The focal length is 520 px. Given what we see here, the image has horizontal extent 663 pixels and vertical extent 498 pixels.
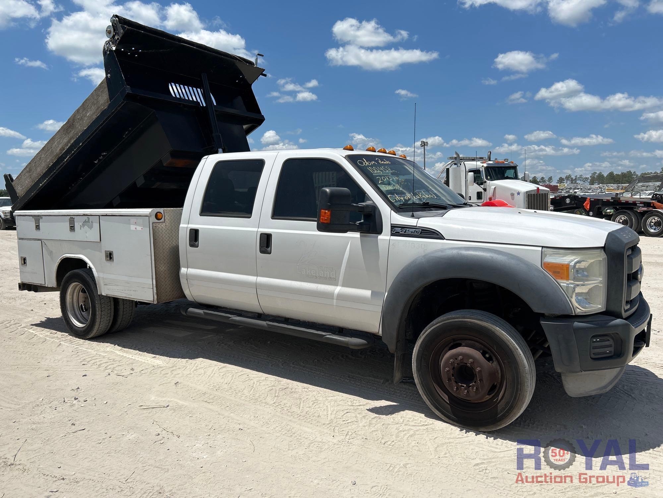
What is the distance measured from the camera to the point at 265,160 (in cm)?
491

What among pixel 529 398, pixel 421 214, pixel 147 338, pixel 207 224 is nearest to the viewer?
pixel 529 398

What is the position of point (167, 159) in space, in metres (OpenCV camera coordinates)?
(-1.84, -1.00, 5.84)

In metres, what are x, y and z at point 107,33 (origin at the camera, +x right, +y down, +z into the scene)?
(-2.35, -2.25, 5.44)

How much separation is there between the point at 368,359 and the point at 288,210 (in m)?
1.77

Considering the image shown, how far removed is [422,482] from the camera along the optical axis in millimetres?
3104

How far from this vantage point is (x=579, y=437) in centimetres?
362

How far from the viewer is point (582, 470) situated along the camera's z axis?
3.23 meters

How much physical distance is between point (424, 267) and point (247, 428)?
174cm

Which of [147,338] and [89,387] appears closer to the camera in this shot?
[89,387]

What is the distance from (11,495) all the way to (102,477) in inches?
19.2

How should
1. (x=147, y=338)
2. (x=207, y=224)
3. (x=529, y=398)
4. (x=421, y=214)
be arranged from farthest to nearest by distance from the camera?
(x=147, y=338)
(x=207, y=224)
(x=421, y=214)
(x=529, y=398)

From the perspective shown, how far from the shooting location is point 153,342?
19.7 feet

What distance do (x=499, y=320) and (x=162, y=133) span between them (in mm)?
4127

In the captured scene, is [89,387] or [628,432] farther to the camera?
[89,387]

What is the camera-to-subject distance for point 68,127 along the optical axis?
20.1 ft

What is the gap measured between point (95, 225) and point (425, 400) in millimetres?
4078

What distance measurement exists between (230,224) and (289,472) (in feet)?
8.10

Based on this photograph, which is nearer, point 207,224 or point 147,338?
point 207,224

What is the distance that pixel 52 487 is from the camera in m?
3.10

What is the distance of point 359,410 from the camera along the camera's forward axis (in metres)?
4.11

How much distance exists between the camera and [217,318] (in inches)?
205

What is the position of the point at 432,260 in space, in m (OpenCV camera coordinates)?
(0.72, 0.08, 3.73)
